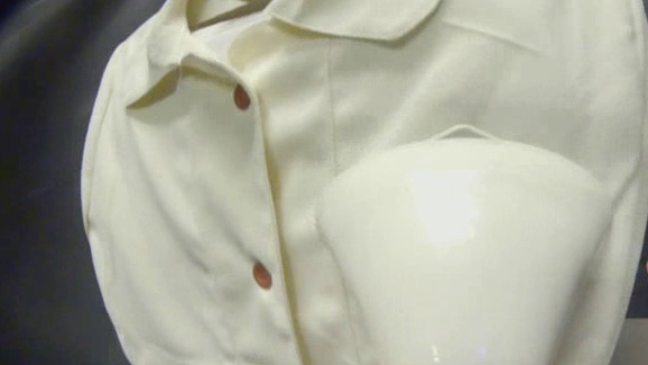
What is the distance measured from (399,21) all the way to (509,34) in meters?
0.045

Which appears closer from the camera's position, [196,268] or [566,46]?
[566,46]

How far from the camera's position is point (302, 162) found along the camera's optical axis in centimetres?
15.8

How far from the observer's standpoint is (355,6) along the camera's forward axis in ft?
0.472

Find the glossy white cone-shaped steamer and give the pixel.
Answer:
(468,295)

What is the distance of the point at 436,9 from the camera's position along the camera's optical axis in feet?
0.441

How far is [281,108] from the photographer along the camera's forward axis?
6.28 inches

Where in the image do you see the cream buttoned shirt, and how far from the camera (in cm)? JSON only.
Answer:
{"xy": [198, 217], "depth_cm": 19.3}

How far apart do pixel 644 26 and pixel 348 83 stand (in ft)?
0.444

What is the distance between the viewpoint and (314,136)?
0.154 m

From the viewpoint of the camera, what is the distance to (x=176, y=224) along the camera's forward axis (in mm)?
203

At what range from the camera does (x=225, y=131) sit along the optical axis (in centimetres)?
18.0

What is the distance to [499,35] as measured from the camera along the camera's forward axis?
4.95 inches

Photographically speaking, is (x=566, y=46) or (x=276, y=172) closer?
(x=566, y=46)

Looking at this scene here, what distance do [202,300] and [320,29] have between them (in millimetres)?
177

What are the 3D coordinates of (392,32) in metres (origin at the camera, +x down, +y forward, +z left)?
(-0.074, 0.140, -0.021)

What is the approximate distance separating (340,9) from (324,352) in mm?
185

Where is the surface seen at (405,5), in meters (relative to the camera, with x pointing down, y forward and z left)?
(-0.090, 0.138, -0.024)
